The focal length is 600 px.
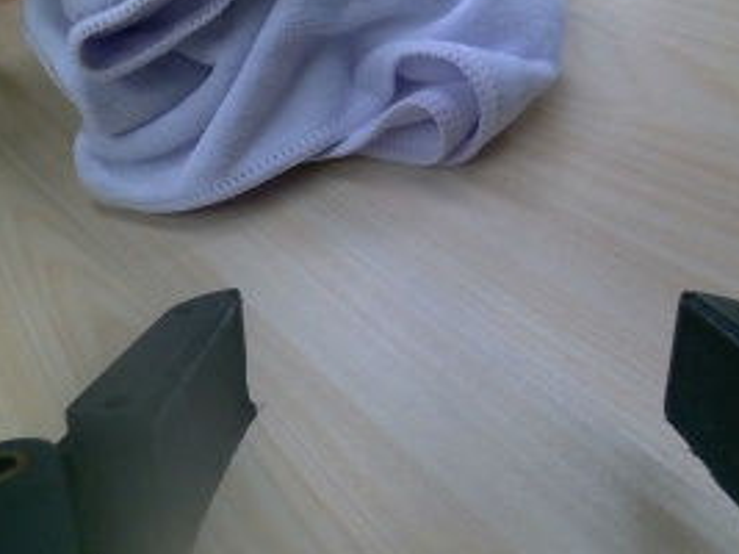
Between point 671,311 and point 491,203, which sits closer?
point 671,311

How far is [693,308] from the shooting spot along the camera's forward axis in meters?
0.086

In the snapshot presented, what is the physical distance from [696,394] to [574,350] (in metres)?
0.058

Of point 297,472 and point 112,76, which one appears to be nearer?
point 297,472

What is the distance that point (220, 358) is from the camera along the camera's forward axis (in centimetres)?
8.7

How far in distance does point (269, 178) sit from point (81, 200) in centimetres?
8.6

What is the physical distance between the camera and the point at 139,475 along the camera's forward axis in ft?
0.215

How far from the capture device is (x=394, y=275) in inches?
6.86

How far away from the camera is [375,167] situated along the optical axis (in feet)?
0.658

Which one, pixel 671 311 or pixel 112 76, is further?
pixel 112 76

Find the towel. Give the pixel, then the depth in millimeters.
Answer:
(289, 67), 192 millimeters

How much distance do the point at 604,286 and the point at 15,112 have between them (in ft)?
0.916

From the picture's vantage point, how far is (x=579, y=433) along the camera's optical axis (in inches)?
5.28

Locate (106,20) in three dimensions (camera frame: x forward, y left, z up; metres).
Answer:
(0.180, 0.076, 0.075)

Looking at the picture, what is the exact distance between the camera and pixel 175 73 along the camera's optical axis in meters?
0.203

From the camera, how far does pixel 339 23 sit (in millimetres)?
187

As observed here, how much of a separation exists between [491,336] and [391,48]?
93mm

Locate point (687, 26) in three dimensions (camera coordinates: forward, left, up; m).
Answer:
(0.193, -0.105, 0.083)
